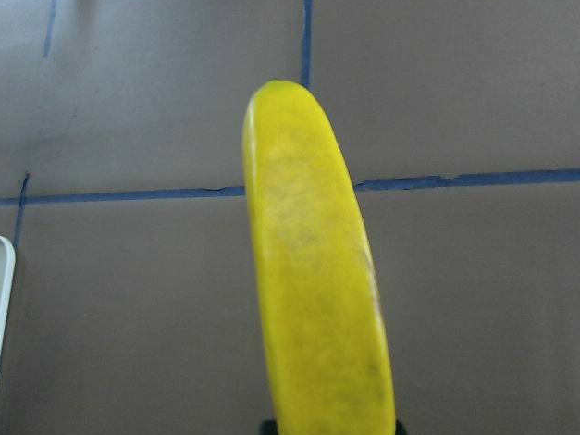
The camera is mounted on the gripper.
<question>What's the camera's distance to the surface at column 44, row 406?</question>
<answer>approx. 48.8 cm</answer>
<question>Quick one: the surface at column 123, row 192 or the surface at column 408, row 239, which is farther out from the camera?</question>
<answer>the surface at column 123, row 192</answer>
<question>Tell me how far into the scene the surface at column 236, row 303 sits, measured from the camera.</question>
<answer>approx. 41.3 cm</answer>
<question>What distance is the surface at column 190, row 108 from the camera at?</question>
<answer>approx. 47.9 cm</answer>
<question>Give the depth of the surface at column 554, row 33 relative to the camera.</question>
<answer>approx. 33.9 cm</answer>
